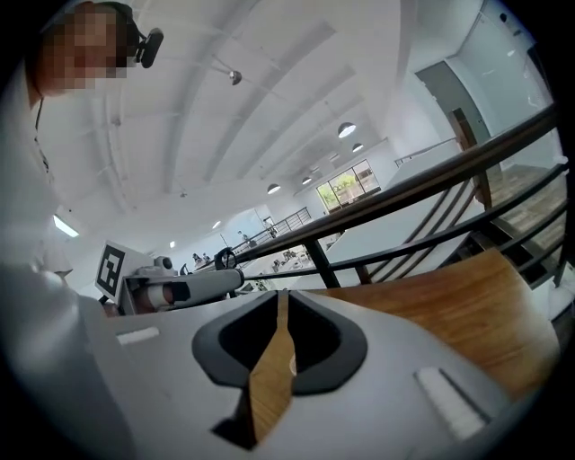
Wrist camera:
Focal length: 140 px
| the spot at pixel (160, 186) observed depth (meters) | 3.49 |
| the spot at pixel (367, 136) camera range (meters) | 4.52 |
| the spot at pixel (196, 202) camera depth (meters) | 4.59 |
| distance from camera to the spot at pixel (258, 104) (meters) | 2.87 |
| the spot at pixel (284, 160) depth (from camera) (meters) | 5.90 |
| more remote of the spot at pixel (298, 163) and the spot at pixel (220, 143) | spot at pixel (298, 163) |
